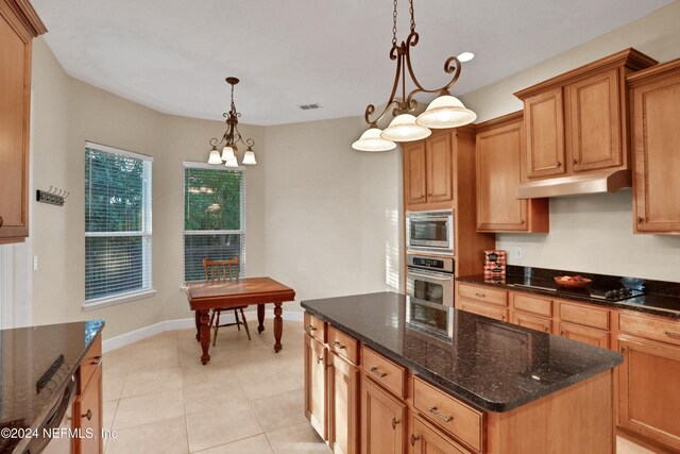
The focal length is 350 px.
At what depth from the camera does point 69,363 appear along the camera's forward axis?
4.64 ft

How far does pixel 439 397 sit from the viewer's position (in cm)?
125

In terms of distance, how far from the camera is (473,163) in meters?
3.79

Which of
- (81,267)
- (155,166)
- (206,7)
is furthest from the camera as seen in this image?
(155,166)

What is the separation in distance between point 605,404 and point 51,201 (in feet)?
13.8

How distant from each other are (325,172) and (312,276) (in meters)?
1.57

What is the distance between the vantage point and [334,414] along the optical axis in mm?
1990

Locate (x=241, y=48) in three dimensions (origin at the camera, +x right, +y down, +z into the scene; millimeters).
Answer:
(-875, -1590, 3127)

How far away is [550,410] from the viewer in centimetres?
117

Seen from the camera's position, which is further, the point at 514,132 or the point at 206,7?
the point at 514,132

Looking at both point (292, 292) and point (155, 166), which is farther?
point (155, 166)

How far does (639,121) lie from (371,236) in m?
2.99

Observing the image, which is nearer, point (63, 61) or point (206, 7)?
point (206, 7)

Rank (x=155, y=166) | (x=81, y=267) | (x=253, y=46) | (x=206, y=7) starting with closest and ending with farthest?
(x=206, y=7) < (x=253, y=46) < (x=81, y=267) < (x=155, y=166)

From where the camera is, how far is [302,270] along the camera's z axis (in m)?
5.34

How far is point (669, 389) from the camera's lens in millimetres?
2121

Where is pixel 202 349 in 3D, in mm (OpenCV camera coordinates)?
(-1451, 1288, 3701)

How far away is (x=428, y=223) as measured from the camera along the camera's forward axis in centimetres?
395

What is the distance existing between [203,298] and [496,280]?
2928 mm

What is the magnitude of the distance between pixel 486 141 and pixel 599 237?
1388 millimetres

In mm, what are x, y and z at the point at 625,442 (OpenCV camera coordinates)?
(1933, 1462, 2379)

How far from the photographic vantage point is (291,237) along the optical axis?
540 cm

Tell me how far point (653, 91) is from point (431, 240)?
2161 millimetres
